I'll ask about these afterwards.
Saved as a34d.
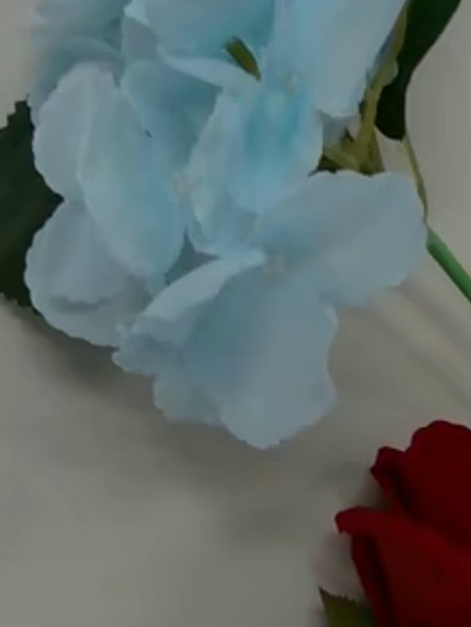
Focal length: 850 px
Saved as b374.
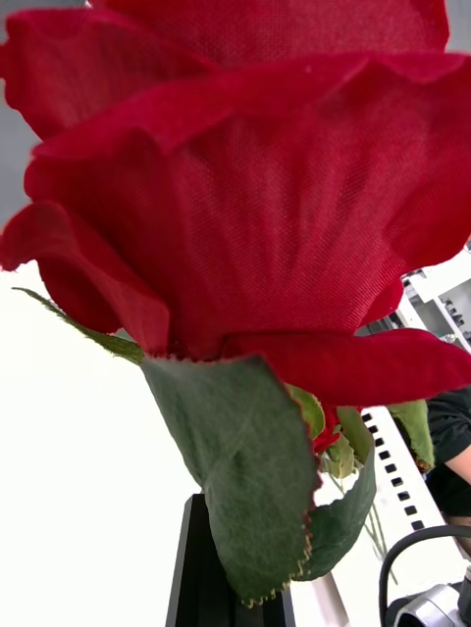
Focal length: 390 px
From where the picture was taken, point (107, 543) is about 32.7 centimeters away.
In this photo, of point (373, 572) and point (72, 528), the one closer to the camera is point (72, 528).
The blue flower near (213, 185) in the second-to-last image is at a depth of 16.2 centimeters.
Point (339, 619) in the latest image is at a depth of 49.7 centimeters.
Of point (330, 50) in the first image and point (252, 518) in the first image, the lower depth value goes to point (330, 50) in the first image.
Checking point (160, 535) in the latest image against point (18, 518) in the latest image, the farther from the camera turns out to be point (160, 535) in the latest image.
